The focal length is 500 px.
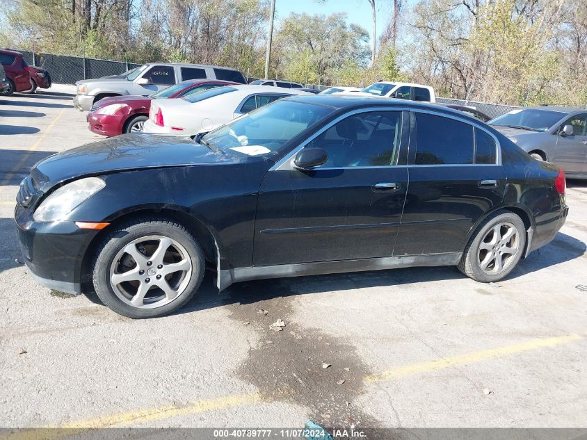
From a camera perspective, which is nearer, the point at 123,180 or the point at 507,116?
the point at 123,180

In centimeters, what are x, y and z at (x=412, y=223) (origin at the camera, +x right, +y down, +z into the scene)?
(105, 3, 442)

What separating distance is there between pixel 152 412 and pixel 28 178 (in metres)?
2.15

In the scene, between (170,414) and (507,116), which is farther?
(507,116)

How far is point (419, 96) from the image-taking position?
55.2ft

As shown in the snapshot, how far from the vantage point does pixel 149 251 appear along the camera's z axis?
365 centimetres

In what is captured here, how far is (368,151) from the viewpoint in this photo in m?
4.29

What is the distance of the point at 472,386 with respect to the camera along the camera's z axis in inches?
132

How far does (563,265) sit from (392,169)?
3.02 metres

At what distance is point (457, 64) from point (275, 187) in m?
29.1

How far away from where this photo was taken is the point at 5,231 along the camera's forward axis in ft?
16.7

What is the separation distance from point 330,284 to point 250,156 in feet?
4.89

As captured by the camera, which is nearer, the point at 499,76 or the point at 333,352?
the point at 333,352

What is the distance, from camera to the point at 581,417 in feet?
10.3

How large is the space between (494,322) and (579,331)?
2.39ft

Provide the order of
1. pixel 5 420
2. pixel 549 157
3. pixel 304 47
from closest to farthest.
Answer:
pixel 5 420, pixel 549 157, pixel 304 47

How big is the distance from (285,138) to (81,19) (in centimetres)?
3347

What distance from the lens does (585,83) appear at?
2736 centimetres

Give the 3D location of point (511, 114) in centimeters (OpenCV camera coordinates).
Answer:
(519, -251, 1186)

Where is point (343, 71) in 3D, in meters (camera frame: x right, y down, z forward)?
(3.76, -11.05, 37.16)

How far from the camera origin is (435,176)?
4.47 m

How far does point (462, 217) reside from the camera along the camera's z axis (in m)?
4.69

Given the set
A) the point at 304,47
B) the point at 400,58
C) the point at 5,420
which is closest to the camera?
the point at 5,420
